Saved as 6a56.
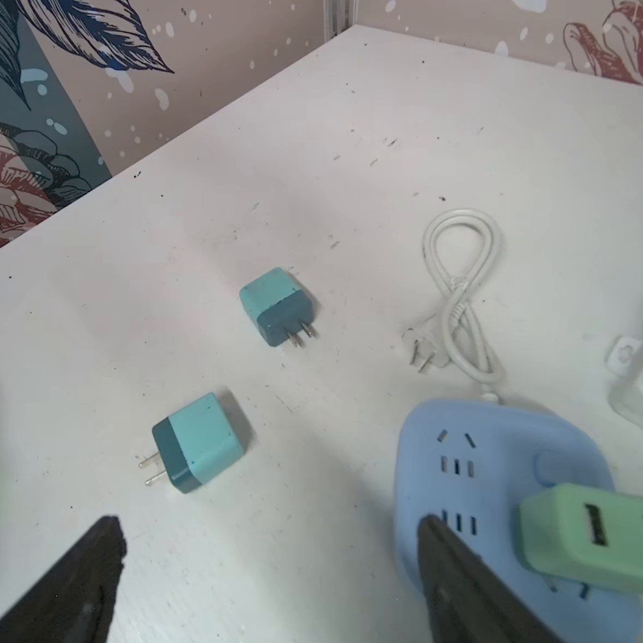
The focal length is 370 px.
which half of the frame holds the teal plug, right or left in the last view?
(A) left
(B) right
A
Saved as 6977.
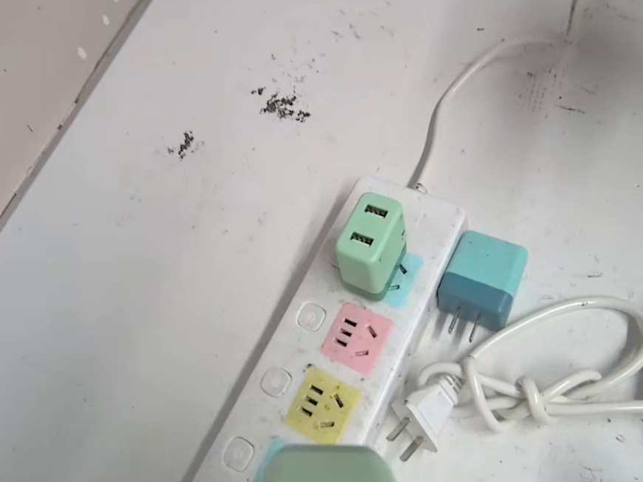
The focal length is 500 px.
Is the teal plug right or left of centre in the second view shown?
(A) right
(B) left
A
